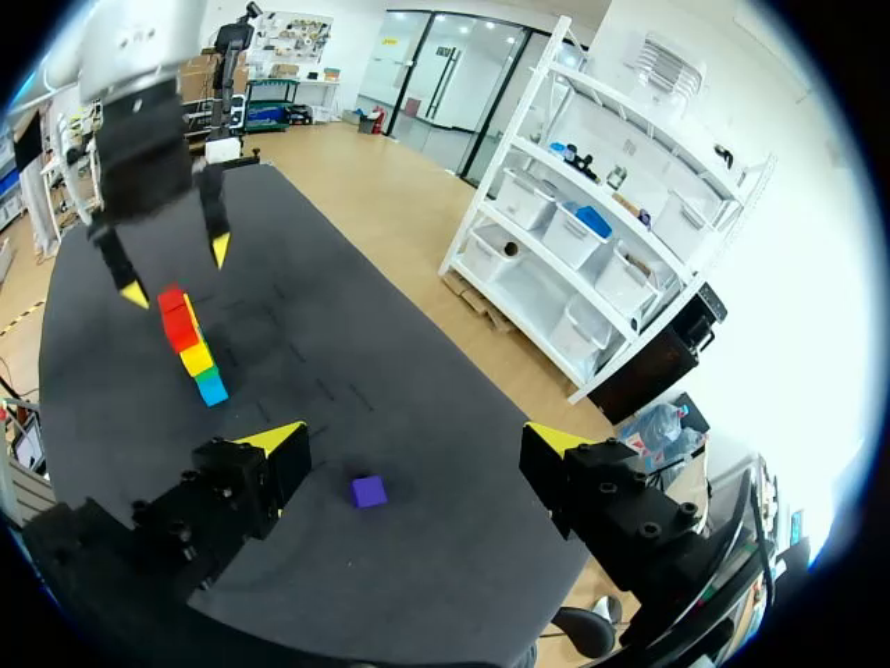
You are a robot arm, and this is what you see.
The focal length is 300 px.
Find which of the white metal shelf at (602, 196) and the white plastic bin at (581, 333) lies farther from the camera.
The white plastic bin is further away.

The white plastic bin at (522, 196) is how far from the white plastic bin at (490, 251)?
Just about 13.5 inches.

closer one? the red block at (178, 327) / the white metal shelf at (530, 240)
The nearer one is the red block.

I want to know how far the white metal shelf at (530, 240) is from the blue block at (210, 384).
They're about 54.1 inches apart.

